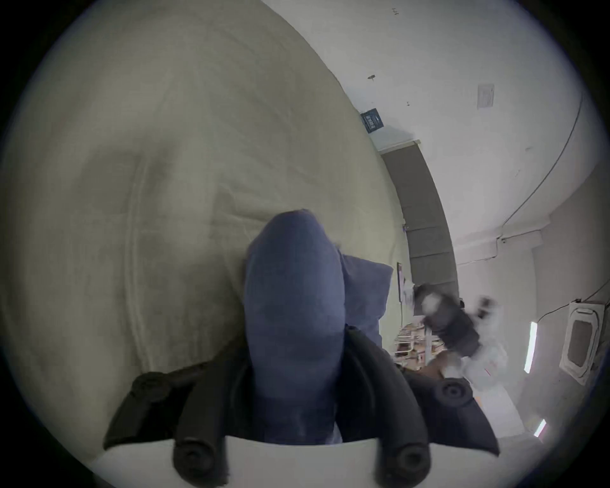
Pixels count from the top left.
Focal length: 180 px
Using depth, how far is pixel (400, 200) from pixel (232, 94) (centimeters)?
112.1 cm.
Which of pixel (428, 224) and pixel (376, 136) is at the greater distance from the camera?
Pixel (376, 136).
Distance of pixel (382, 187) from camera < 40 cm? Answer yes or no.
No.
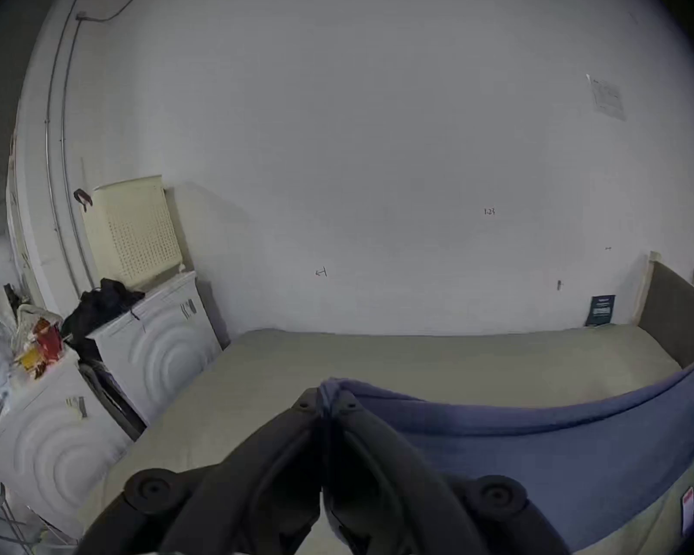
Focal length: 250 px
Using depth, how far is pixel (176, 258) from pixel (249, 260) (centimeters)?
38.0 cm.
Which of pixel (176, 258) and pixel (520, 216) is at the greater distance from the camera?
Pixel (176, 258).
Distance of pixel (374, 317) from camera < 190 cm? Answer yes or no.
Yes.
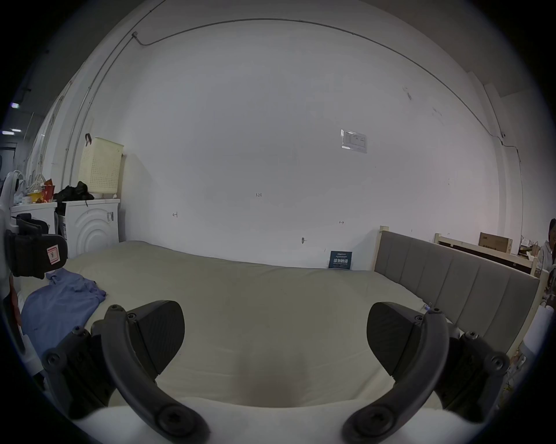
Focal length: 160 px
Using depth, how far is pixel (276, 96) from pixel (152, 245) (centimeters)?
150.7 cm.
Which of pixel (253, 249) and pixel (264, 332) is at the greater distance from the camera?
Pixel (253, 249).
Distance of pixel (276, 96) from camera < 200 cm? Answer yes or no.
Yes.
